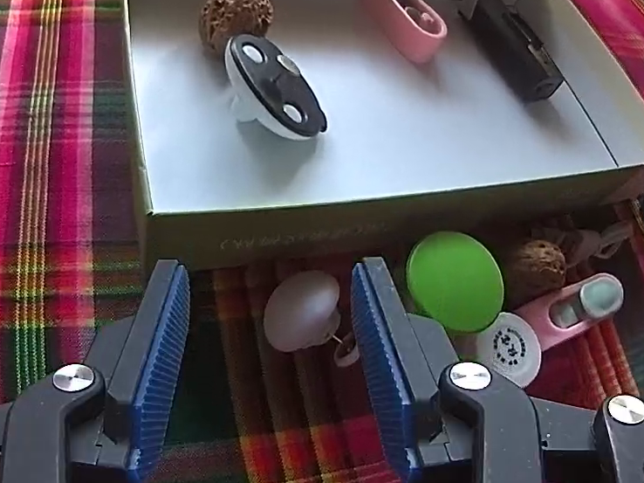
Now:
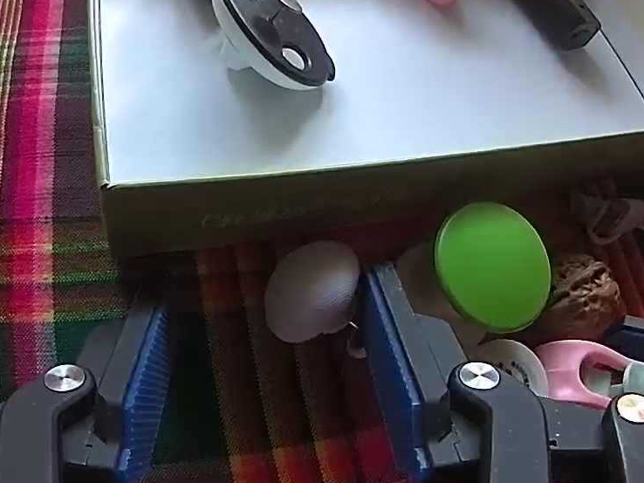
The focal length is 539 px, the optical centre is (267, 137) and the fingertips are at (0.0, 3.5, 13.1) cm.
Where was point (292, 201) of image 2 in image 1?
[292, 230]
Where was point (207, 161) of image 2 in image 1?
[223, 196]
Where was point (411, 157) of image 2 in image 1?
[392, 194]
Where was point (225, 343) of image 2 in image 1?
[234, 346]
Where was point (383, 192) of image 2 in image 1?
[366, 224]
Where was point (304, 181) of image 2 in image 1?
[302, 213]
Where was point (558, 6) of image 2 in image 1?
[525, 63]
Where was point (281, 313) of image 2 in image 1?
[276, 329]
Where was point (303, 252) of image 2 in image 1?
[293, 280]
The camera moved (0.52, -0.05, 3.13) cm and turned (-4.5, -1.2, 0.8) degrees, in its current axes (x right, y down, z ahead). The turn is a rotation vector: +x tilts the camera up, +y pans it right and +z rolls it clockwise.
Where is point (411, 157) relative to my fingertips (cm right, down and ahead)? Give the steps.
In image 1: (392, 194)
Lens distortion: small
Corrected for the turn = (392, 194) rotated by (4.5, 1.2, -0.8) degrees = (404, 150)
Disparity in x = 404 - 411 = -7 px, too small to triangulate
Estimated depth ≈ 11.5 cm
Right of the camera = (x - centre x) × depth / focal length = (411 - 267) × 11.5 / 539 = 3.1 cm
Down from the camera = (y - centre y) × depth / focal length = (157 - 137) × 11.5 / 539 = 0.4 cm
Offset = (right, down, depth) - fingertips = (3.1, 0.4, 11.5) - (0.0, 3.5, 13.1) = (3.1, -3.1, -1.6) cm
Between the fingers? no
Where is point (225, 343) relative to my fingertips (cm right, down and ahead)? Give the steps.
In image 1: (234, 346)
Lens distortion: small
Corrected for the turn = (234, 346) rotated by (4.5, 1.2, -0.8) degrees = (249, 299)
Disparity in y = 299 - 343 = -44 px
Pixels from centre = 299 - 137 = 162 px
Depth = (focal length × move down - pixels from centre × move ahead) / disparity = (539 × (-0.05) - 162 × 3.13) / (-44) = (-26.95 - 507.06) / (-44) = -534.01 / (-44) = 12.1 cm
Right of the camera ≈ -1.0 cm
Down from the camera ≈ 4.9 cm
Offset = (right, down, depth) - fingertips = (-1.0, 4.9, 12.1) - (0.0, 3.5, 13.1) = (-1.0, 1.4, -1.0) cm
Between the fingers? maybe
